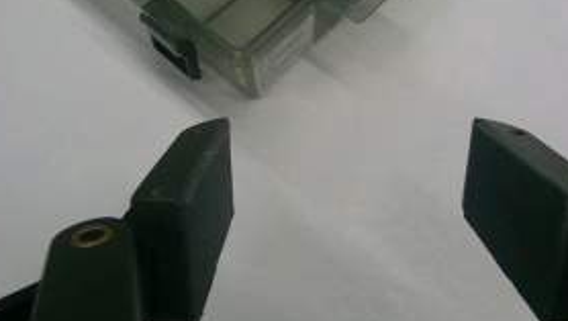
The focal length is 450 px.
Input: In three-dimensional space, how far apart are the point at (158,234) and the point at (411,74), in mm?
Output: Around 154 mm.
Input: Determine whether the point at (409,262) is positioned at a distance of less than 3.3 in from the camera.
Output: No
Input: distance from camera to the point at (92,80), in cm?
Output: I'd say 20.1 cm.
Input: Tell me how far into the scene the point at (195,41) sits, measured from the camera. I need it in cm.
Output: 17.4 cm or so.
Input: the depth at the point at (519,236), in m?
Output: 0.081 m, roughly.
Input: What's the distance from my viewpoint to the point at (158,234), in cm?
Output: I'd estimate 7.1 cm.
